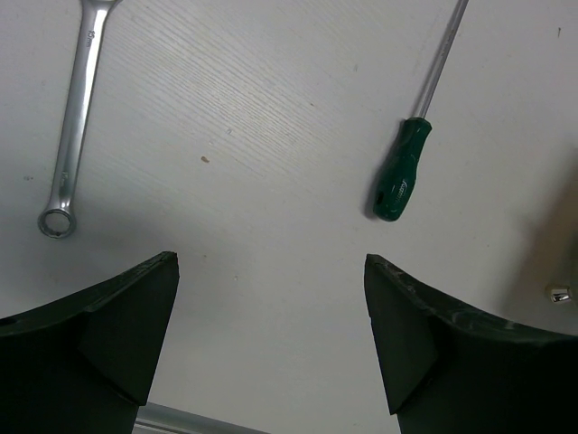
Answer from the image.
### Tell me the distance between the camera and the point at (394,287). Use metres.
0.106 m.

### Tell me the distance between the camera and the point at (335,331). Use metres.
0.363 m.

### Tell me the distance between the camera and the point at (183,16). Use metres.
0.249 m.

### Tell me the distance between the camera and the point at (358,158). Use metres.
0.327 m.

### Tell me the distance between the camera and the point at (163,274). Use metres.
0.132 m.

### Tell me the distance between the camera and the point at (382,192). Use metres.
0.324 m.

